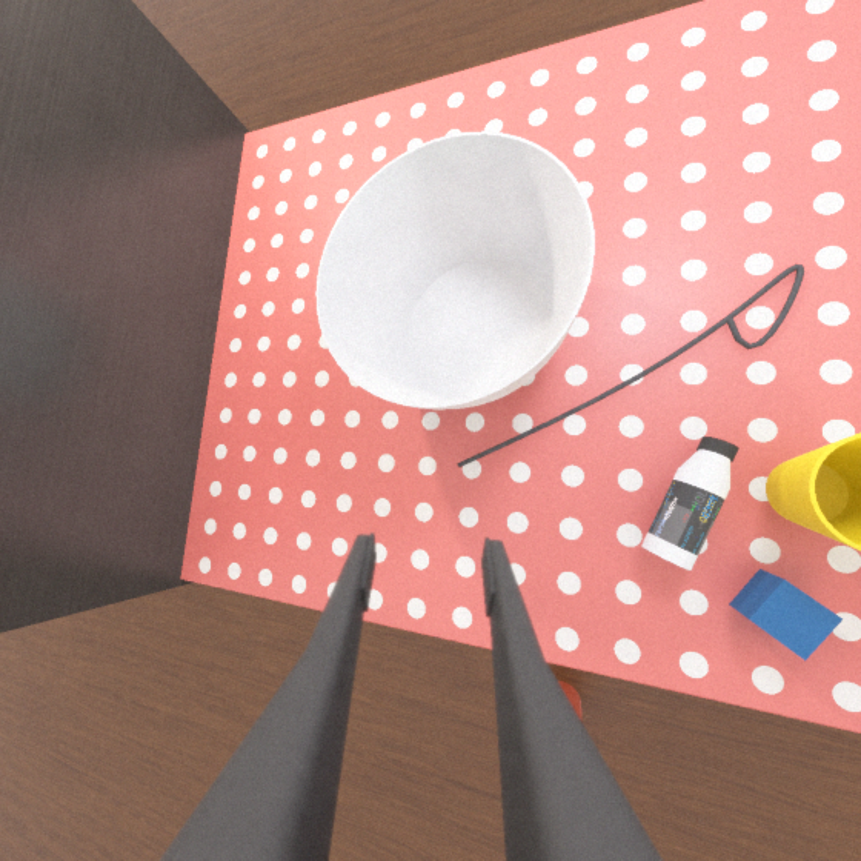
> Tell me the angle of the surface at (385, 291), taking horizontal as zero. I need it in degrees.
74°
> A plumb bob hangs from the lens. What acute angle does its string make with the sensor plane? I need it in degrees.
69°
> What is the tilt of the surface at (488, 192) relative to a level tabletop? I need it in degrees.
77°
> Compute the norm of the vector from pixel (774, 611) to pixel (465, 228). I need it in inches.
18.8 inches
